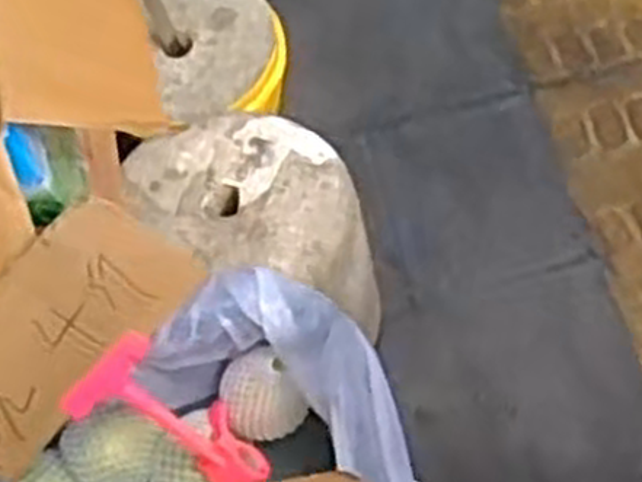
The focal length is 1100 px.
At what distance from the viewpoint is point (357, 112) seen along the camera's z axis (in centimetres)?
183.4

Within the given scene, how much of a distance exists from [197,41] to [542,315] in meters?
0.626

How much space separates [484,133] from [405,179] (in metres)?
0.149

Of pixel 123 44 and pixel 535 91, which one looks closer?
pixel 123 44

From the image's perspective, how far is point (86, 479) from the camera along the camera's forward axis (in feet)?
3.371

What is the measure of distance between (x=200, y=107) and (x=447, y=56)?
54.3cm

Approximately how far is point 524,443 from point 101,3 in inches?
32.56

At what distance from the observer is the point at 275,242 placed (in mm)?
1271

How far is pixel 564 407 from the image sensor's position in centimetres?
151.5

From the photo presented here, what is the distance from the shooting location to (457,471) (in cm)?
146.1

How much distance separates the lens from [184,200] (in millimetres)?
1311

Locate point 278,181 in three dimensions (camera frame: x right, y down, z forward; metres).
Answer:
(-0.045, -0.071, 1.303)

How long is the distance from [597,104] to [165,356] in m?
0.985

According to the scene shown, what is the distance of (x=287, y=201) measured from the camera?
1.289m

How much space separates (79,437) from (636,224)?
91.5cm

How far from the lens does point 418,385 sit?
1.531 m

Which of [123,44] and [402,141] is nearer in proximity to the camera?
[123,44]

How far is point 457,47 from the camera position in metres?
1.853

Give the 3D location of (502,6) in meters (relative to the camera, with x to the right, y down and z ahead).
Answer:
(0.317, -0.410, 1.871)

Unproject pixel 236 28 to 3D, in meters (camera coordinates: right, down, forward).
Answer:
(-0.115, -0.300, 1.562)
